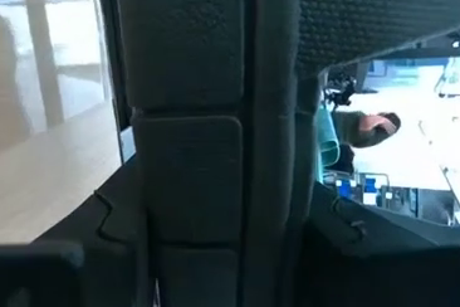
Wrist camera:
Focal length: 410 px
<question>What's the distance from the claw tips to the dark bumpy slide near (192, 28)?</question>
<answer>5.7 centimetres</answer>
